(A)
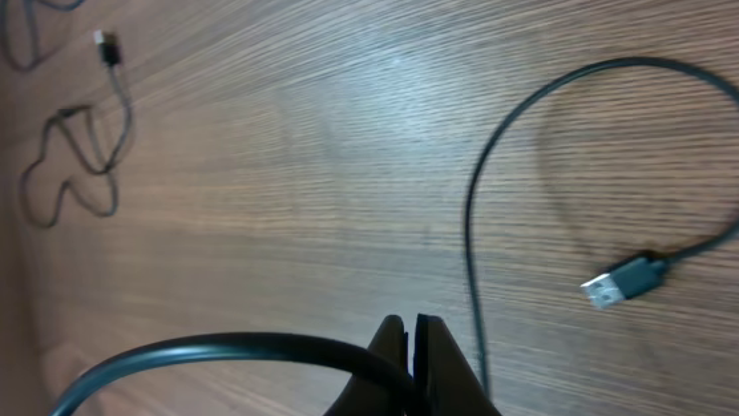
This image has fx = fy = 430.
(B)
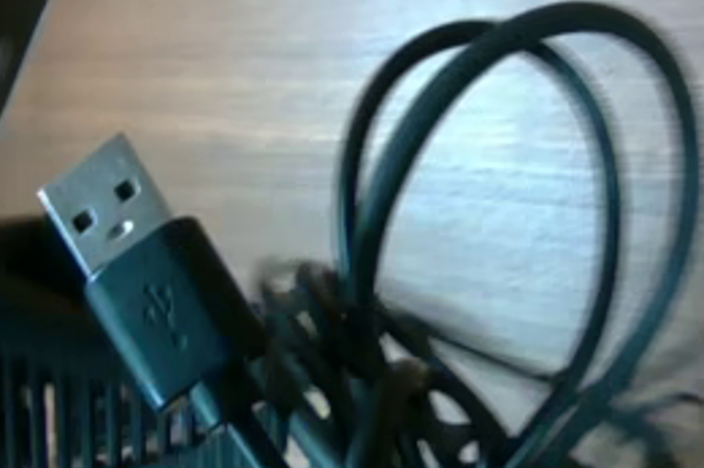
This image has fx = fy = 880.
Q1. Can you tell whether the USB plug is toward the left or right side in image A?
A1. right

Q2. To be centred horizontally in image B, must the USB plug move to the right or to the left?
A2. right

